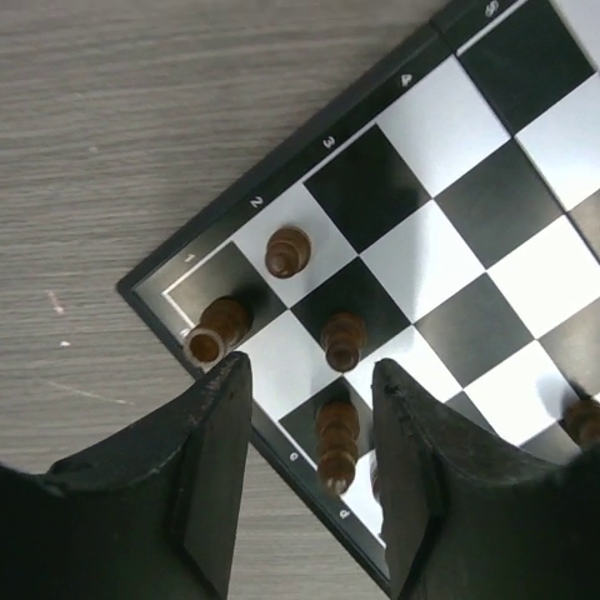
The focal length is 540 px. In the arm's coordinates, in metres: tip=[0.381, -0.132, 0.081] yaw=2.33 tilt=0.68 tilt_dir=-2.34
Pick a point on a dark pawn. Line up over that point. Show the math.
Dark pawn: pixel (346, 328)
Going straight down, the gripper lands at: (316, 327)
Error right in the picture ~ 0.011 m
Error up in the picture ~ 0.002 m
Picture right, in the arm's axes = (cos(yaw), sin(yaw)) = (cos(2.33), sin(2.33)) = (-0.688, 0.725)
Picture up, in the arm's axes = (-sin(yaw), cos(yaw)) = (-0.725, -0.688)
Move = error right * picture right + error up * picture up = 0.011 * (-0.688, 0.725) + 0.002 * (-0.725, -0.688) = (-0.009, 0.007) m
Goal = tip + move = (0.381, -0.132) + (-0.009, 0.007) = (0.372, -0.125) m
Length of the move = sqrt((-0.009)**2 + 0.007**2) = 0.011 m
Lined up before moving (within 0.02 m)? 0.011 < 0.02, so yes
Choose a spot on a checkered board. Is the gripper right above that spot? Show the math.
Checkered board: pixel (563, 196)
Going straight down, the gripper lands at: (316, 327)
Error right in the picture ~ 0.083 m
Error up in the picture ~ 0.047 m
Picture right, in the arm's axes = (cos(yaw), sin(yaw)) = (cos(2.33), sin(2.33)) = (-0.688, 0.725)
Picture up, in the arm's axes = (-sin(yaw), cos(yaw)) = (-0.725, -0.688)
Move = error right * picture right + error up * picture up = 0.083 * (-0.688, 0.725) + 0.047 * (-0.725, -0.688) = (-0.091, 0.028) m
Goal = tip + move = (0.381, -0.132) + (-0.091, 0.028) = (0.290, -0.104) m
Length of the move = sqrt((-0.091)**2 + 0.028**2) = 0.095 m
Lined up (within 0.02 m)? 0.095 >= 0.02, so no
